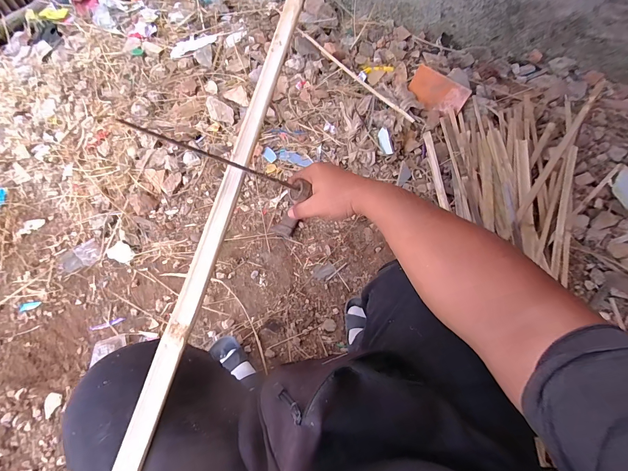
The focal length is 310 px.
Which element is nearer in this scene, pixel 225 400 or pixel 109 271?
pixel 225 400

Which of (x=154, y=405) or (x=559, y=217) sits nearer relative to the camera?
(x=154, y=405)

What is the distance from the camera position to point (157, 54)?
1.155 meters

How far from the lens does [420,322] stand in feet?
1.252

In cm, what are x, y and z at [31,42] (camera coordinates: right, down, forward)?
(-108.3, -74.0, 119.0)

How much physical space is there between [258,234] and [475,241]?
2.244 feet

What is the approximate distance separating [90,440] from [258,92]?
1.469 ft

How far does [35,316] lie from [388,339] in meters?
0.912

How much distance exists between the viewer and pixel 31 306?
80.6 cm

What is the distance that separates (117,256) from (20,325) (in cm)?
27.7

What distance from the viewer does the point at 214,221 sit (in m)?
0.380

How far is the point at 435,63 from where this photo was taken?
3.809ft

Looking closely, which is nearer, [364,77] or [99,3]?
[364,77]

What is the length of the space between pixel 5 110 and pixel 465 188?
151.9 cm

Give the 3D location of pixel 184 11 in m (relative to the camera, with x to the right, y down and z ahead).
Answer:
(-0.523, -0.905, 1.253)

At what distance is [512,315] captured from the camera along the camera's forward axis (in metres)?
0.284

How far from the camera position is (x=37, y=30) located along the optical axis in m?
1.207

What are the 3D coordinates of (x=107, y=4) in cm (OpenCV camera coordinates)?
(-83.6, -93.5, 125.7)

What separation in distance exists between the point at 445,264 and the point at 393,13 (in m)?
1.295

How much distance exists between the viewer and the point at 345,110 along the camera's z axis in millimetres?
1034

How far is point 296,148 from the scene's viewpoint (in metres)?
1.027

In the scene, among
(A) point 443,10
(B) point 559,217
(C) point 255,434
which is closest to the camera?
(C) point 255,434

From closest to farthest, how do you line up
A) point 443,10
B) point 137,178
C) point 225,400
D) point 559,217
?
point 225,400 < point 559,217 < point 137,178 < point 443,10
